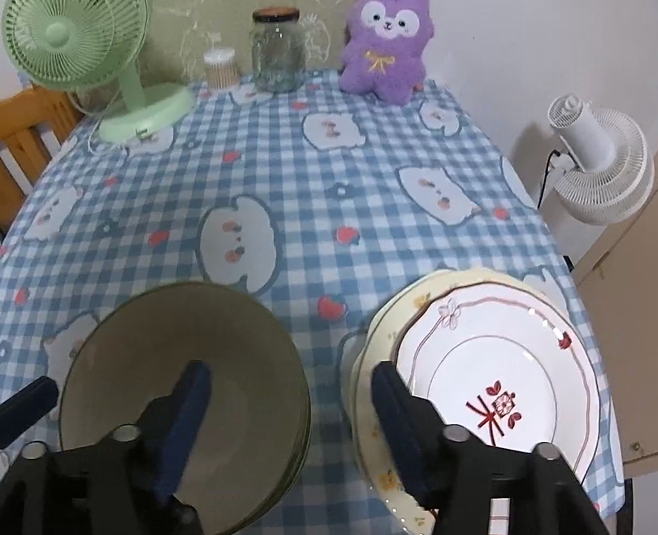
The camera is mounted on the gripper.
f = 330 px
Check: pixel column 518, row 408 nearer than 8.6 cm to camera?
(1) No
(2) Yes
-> 1
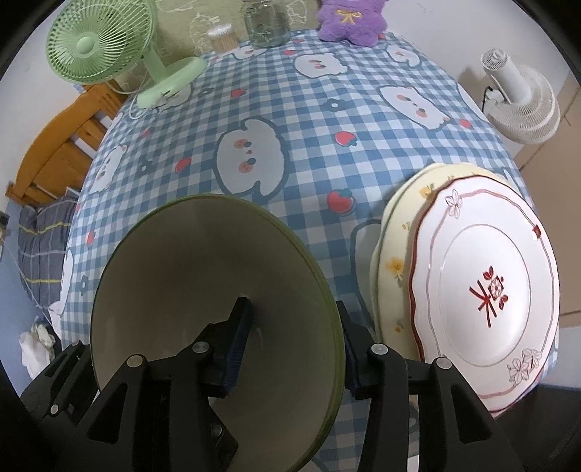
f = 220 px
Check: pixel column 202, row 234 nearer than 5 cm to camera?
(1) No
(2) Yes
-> 1
